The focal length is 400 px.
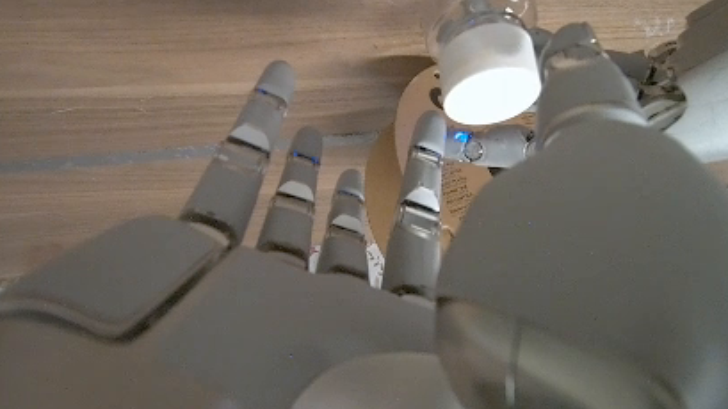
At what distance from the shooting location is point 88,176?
15.87 inches

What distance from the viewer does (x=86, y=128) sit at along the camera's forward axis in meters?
0.348

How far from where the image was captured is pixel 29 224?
0.465 m

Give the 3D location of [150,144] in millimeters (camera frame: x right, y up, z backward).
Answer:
(-196, 52, -376)

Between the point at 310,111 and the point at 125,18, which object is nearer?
the point at 125,18

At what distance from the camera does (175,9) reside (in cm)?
26.5

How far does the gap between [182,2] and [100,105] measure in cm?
12.3

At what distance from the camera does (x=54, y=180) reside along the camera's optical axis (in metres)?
0.402

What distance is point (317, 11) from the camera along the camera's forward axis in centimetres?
27.7

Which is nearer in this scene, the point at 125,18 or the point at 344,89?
the point at 125,18

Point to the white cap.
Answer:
(492, 61)

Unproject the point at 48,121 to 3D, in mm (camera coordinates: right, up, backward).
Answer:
(-255, 63, -336)

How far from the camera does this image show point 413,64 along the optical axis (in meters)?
0.329

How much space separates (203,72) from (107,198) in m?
0.214

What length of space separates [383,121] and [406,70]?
0.064 meters

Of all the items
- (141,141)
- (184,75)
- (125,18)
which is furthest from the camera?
(141,141)

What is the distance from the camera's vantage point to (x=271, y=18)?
27.7cm
